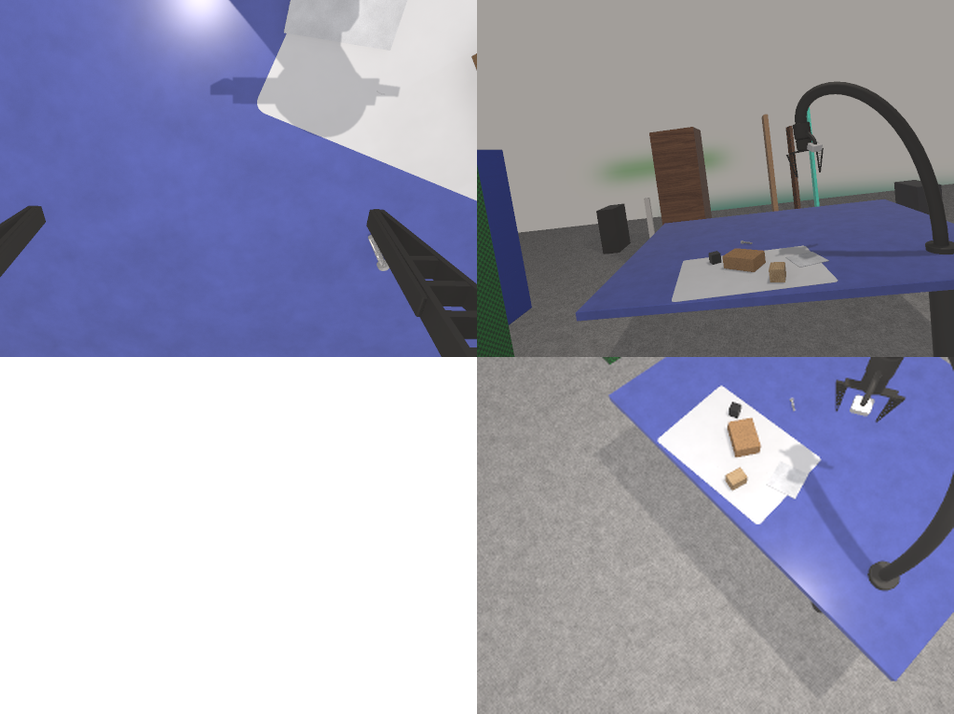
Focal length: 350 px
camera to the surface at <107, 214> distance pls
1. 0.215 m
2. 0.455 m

2.

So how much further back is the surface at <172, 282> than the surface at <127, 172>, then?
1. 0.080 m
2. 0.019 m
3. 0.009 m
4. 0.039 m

1.

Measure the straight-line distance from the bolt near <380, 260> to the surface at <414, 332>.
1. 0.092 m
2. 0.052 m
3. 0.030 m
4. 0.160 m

4.

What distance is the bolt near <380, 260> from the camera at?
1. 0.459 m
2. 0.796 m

1.

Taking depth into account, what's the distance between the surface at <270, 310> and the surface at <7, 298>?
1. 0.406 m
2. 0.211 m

1.

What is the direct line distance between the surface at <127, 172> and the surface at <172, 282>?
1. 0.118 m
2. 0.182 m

2.

